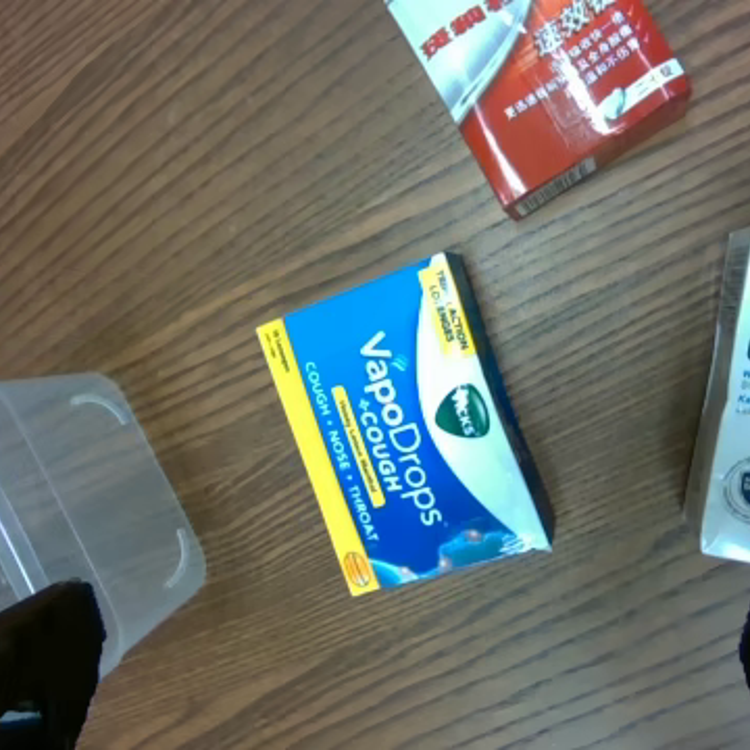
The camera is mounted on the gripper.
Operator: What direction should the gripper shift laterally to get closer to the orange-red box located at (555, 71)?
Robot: Right
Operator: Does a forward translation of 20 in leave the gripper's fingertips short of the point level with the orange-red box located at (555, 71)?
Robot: No
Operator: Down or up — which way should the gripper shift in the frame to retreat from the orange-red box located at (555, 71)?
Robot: Down
